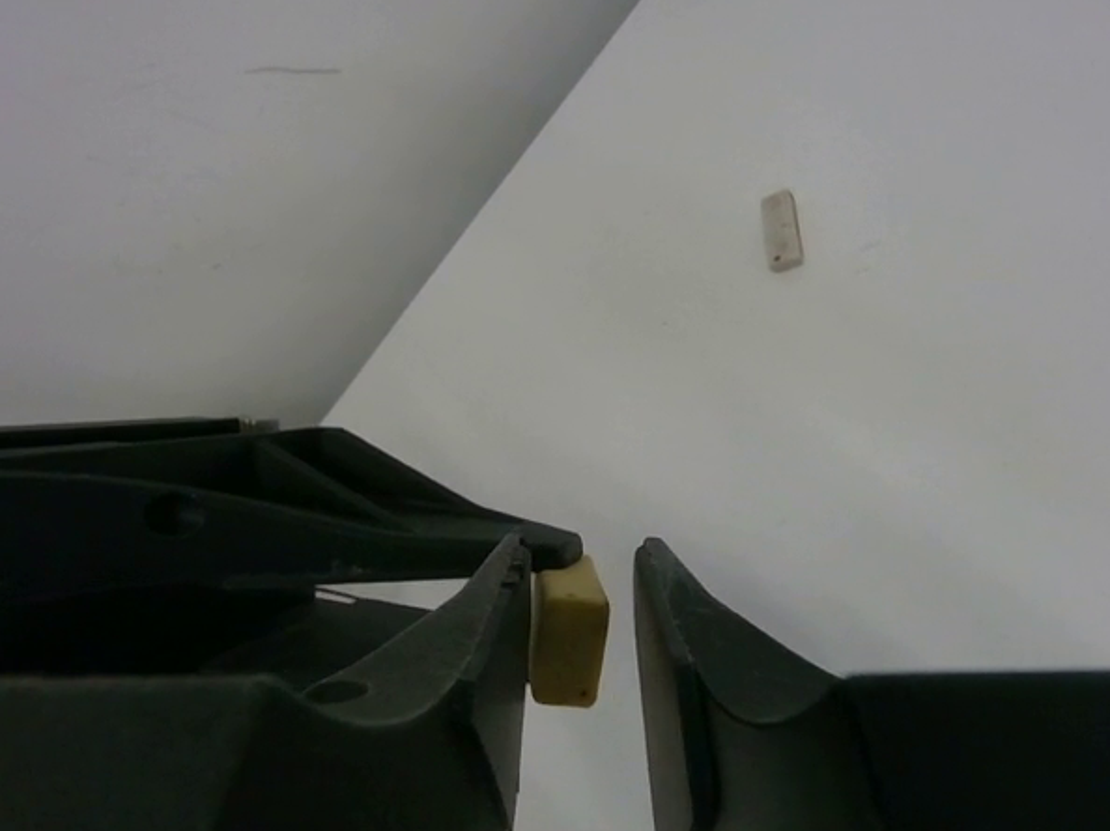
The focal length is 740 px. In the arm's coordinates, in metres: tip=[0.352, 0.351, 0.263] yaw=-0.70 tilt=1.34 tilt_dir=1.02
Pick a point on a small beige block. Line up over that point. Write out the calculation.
Small beige block: pixel (569, 639)
Going straight down, the gripper lands at: (895, 689)
Offset right in the image ≈ -0.002 m
Offset up in the image ≈ -0.016 m, ignoring height (the point only appears above the landing spot because of the viewpoint)
Image right, in the arm's axes = (cos(yaw), sin(yaw)) = (cos(-0.70), sin(-0.70)) = (0.765, -0.644)
Image up, in the arm's axes = (-sin(yaw), cos(yaw)) = (0.644, 0.765)
Move = offset right * image right + offset up * image up = -0.002 * (0.765, -0.644) + (-0.016) * (0.644, 0.765) = (-0.012, -0.011) m
New position = tip + move = (0.352, 0.351) + (-0.012, -0.011) = (0.340, 0.340) m
Distance to move = sqrt((-0.012)^2 + (-0.011)^2) = 0.016 m
Lined up before the move (within 0.02 m)? 0.016 < 0.02, so yes
